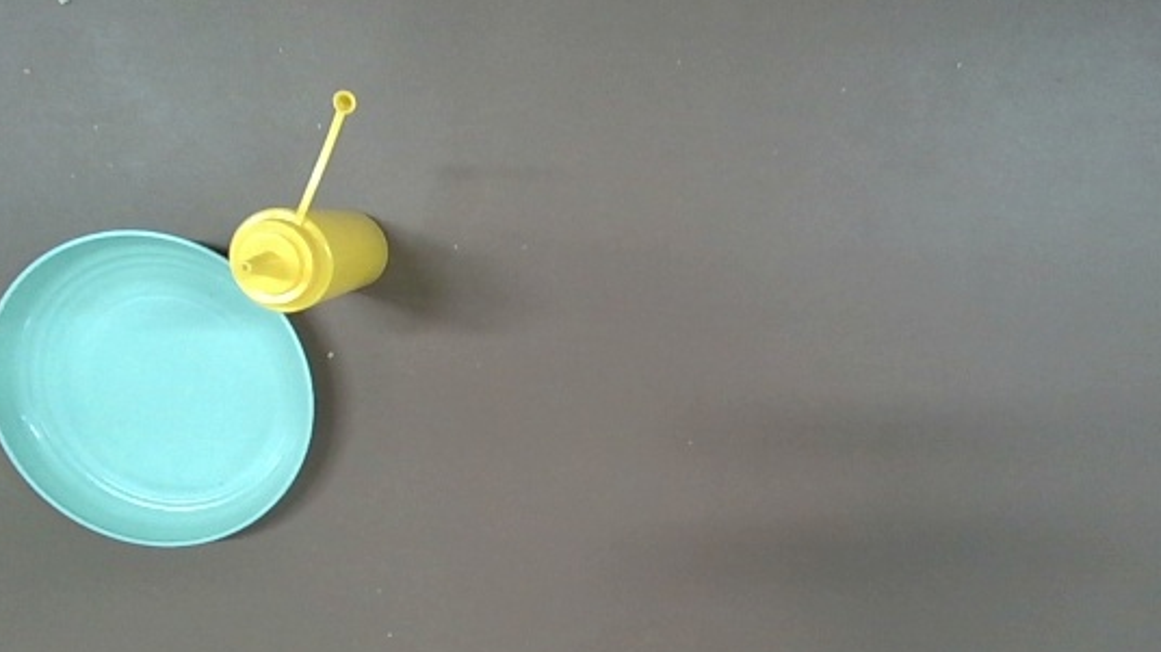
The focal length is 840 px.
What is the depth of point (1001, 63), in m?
0.512
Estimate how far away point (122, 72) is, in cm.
49.1
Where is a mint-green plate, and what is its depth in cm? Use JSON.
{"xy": [148, 395], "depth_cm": 53.3}
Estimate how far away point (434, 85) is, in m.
0.500
